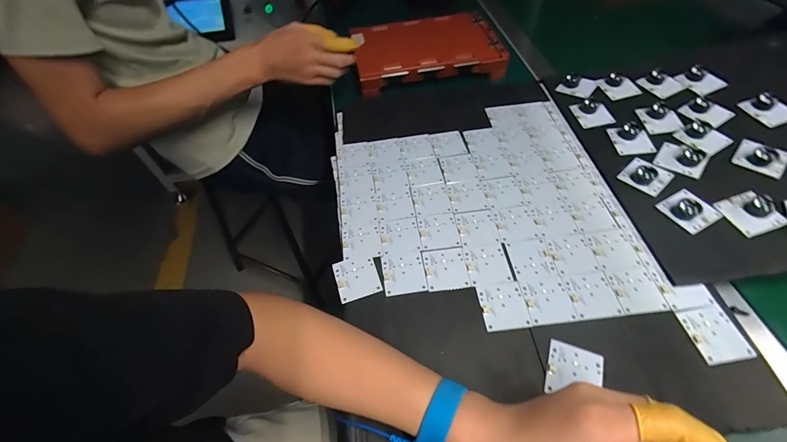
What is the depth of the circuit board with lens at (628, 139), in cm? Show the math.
Edges: (605, 130), (656, 151)
True span ~ 7.2 cm
Span in pixels = sqrt((656 - 605)**2 + (151 - 130)**2) = 55 px
Focal length ~ 340 px
Depth = focal length * true span / span in pixels = 340 * 7.2 / 55 = 44.5 cm
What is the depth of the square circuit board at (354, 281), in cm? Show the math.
Edges: (336, 284), (377, 272)
True span ~ 4.6 cm
Span in pixels = sqrt((377 - 336)**2 + (284 - 272)**2) = 43 px
Depth = focal length * true span / span in pixels = 340 * 4.6 / 43 = 36.4 cm
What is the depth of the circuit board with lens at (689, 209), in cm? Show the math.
Edges: (655, 206), (723, 216)
True span ~ 7.5 cm
Span in pixels = sqrt((723 - 655)**2 + (216 - 206)**2) = 69 px
Depth = focal length * true span / span in pixels = 340 * 7.5 / 69 = 37.0 cm
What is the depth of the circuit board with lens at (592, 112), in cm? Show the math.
Edges: (568, 106), (616, 122)
True span ~ 7.1 cm
Span in pixels = sqrt((616 - 568)**2 + (122 - 106)**2) = 51 px
Depth = focal length * true span / span in pixels = 340 * 7.1 / 51 = 47.3 cm
